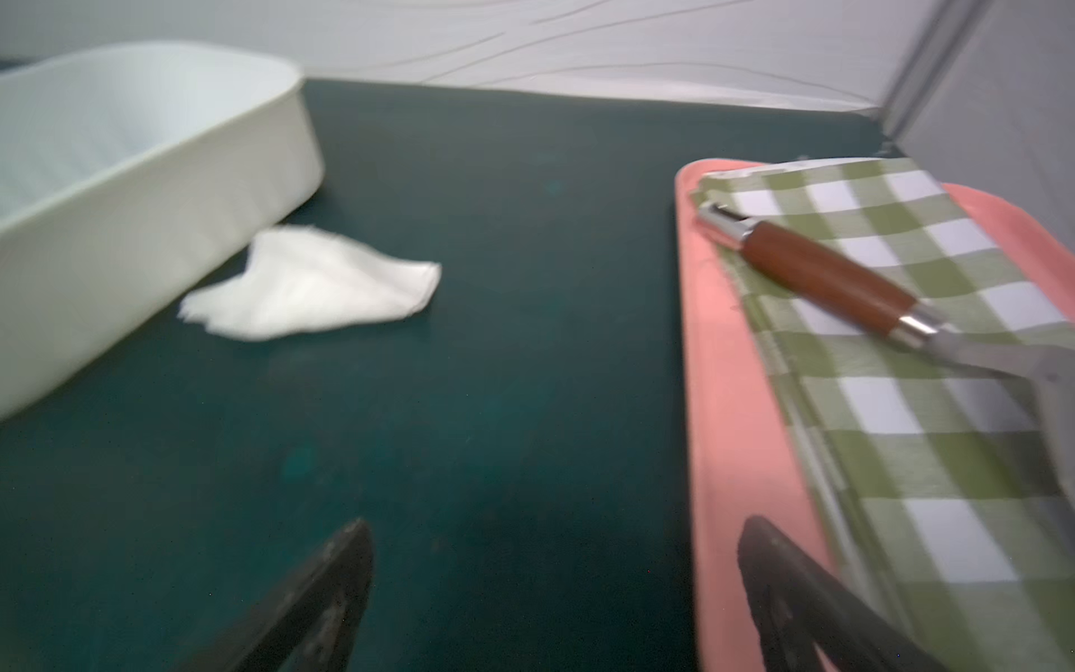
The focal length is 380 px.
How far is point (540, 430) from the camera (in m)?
0.169
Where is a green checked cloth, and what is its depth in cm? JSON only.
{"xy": [920, 449], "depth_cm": 15.7}
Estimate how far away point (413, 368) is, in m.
0.188
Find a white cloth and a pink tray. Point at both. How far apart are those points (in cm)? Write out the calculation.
White cloth: at (315, 281), depth: about 19.0 cm
Pink tray: at (744, 465), depth: about 15.2 cm
Difference in the image plane: about 21.0 cm
Depth difference = 19.0 - 15.2 = 3.8 cm
Distance = sqrt(difference in the image plane^2 + depth difference^2) = sqrt(21.0^2 + 3.8^2) = 21.3 cm
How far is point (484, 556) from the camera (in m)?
0.136
